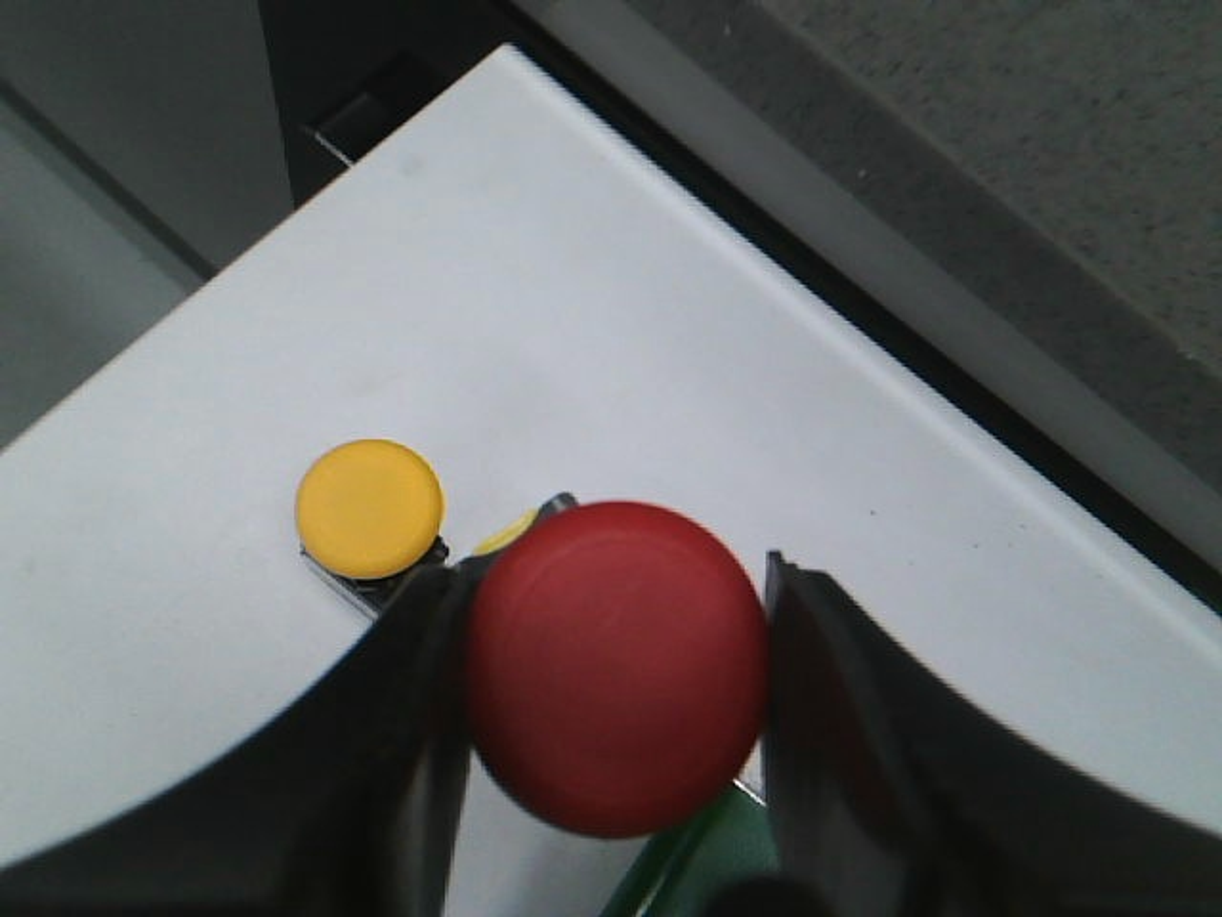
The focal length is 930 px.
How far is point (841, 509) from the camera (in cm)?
36.1
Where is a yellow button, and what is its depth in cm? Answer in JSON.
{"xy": [371, 501], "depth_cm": 25.0}
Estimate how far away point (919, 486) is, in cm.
37.1
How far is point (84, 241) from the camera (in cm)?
112.0
